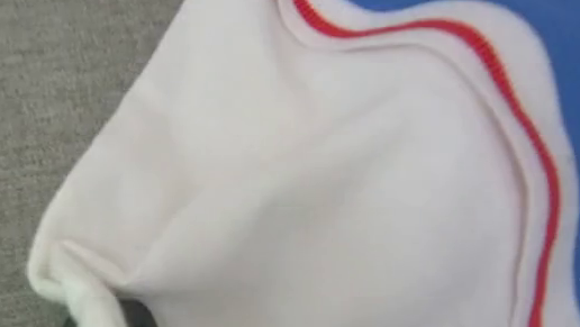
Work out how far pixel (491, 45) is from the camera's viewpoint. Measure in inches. 4.9 inches.
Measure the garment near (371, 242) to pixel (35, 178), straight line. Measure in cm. 6.6 centimeters.
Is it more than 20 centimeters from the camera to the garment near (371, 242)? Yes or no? No.
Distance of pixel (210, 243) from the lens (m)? 0.100 meters.
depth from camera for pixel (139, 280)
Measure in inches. 3.7 inches.
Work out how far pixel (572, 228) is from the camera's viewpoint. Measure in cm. 12.4 centimeters.
